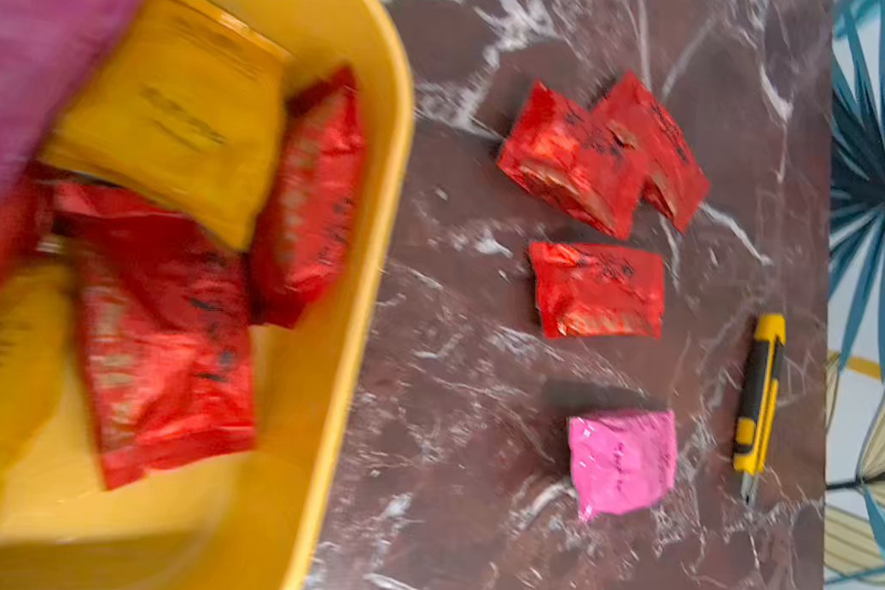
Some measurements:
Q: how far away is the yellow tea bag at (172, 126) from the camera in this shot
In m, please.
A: 0.177 m.
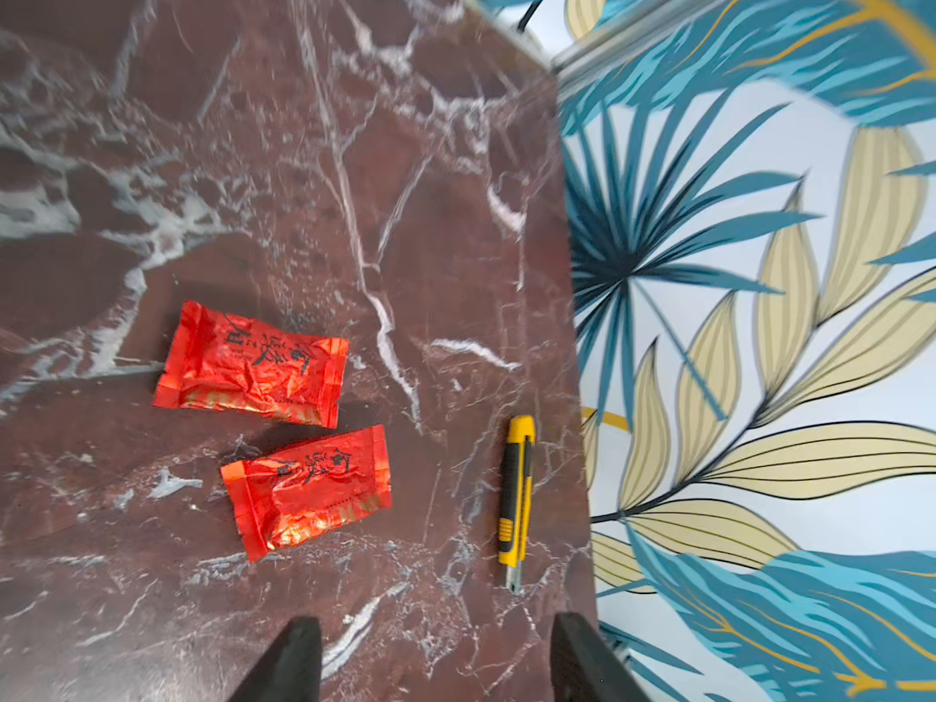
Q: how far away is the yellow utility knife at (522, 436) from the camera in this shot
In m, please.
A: 0.440 m.
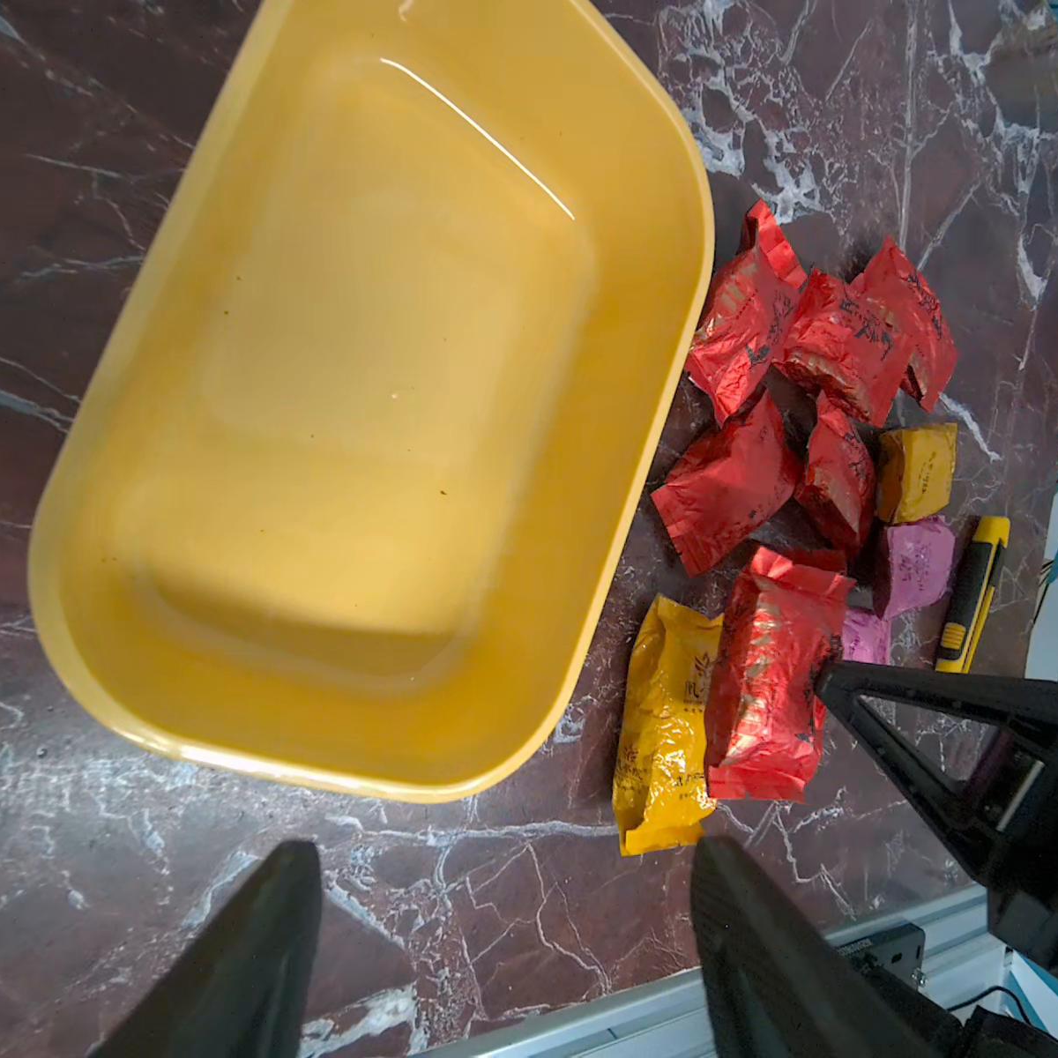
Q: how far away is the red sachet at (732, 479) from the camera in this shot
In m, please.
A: 0.307 m.
